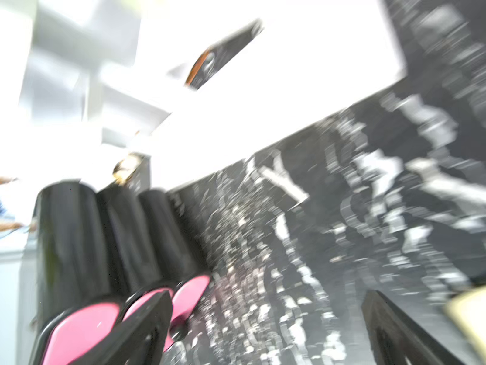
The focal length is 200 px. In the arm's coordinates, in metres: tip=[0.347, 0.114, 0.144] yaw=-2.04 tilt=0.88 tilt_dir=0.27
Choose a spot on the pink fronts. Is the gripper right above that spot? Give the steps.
Pink fronts: pixel (80, 325)
Spot straight below the gripper: (358, 257)
Gap right in the picture ≈ -0.214 m
Gap up in the picture ≈ -0.062 m
Picture right, in the arm's axes = (cos(yaw), sin(yaw)) = (cos(-2.04), sin(-2.04)) = (-0.452, -0.892)
Picture up, in the arm's axes = (-sin(yaw), cos(yaw)) = (0.892, -0.452)
Move = gap right * picture right + gap up * picture up = -0.214 * (-0.452, -0.892) + (-0.062) * (0.892, -0.452) = (0.041, 0.219) m
New position = tip + move = (0.347, 0.114) + (0.041, 0.219) = (0.388, 0.333) m
Length of the move = sqrt(0.041^2 + 0.219^2) = 0.223 m
Lined up (within 0.02 m)? 0.223 >= 0.02, so no
